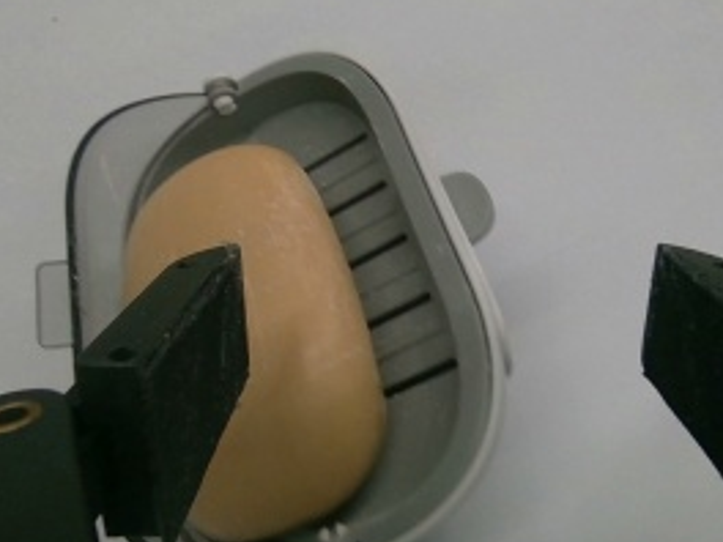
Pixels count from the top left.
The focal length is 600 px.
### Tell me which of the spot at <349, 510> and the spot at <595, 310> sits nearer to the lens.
The spot at <349, 510>

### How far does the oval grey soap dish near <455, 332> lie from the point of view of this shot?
13.3 centimeters

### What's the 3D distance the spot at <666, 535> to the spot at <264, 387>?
11.7 centimeters

